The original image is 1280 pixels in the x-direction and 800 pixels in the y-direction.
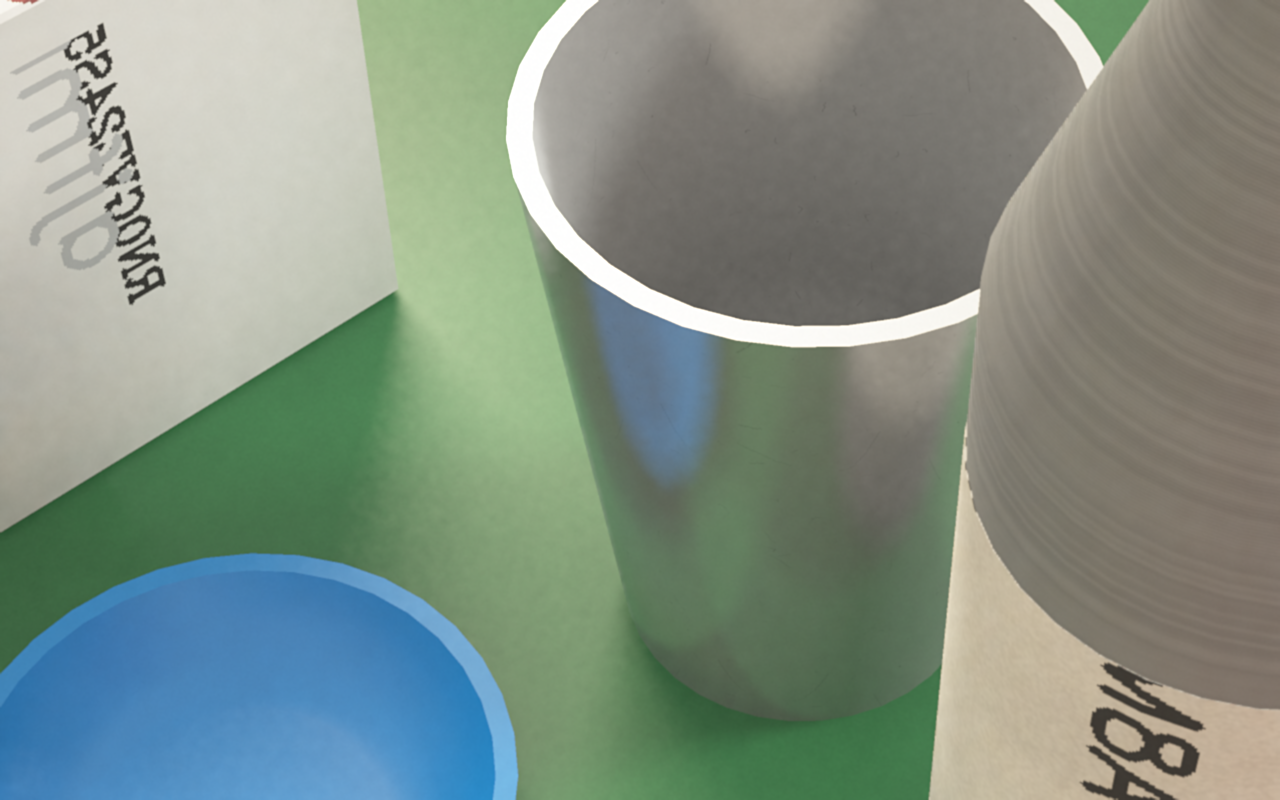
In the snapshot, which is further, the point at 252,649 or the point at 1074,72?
the point at 252,649

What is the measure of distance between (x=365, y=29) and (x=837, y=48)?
0.141m

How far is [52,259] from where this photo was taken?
39.2 cm

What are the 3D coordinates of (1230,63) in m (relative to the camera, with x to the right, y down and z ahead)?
(0.048, -0.027, 0.223)

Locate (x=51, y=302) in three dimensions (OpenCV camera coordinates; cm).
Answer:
(-8.5, -1.4, 39.7)

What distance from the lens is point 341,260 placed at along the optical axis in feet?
1.428

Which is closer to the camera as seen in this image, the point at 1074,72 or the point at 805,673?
the point at 1074,72

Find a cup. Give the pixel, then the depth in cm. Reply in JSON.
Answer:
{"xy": [794, 219], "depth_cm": 39.4}

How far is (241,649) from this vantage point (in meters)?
0.398

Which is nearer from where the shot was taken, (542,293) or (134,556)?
(134,556)

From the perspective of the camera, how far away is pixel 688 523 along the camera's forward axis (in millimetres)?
357

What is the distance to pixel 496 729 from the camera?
14.86 inches

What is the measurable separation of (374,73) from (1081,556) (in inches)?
10.04

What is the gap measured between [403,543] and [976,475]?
162 mm

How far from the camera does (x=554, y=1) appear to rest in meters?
0.494

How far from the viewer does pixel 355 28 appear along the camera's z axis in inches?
15.94

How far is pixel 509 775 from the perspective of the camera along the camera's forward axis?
1.223ft

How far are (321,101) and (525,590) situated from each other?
7.9cm
